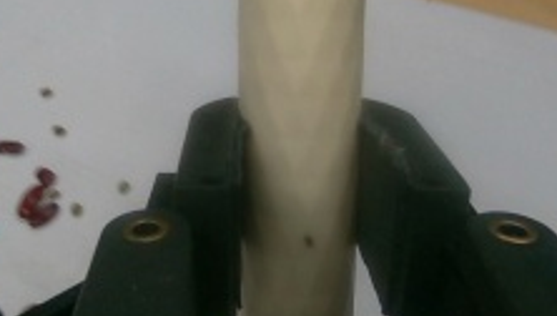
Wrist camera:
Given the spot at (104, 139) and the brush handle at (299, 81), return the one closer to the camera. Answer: brush handle at (299, 81)
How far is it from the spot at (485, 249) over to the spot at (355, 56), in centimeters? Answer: 3.8
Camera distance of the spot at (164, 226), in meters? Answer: 0.074
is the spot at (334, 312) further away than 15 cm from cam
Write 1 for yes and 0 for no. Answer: 0
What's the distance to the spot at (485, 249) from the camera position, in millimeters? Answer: 70
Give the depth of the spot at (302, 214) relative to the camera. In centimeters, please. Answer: 9.2
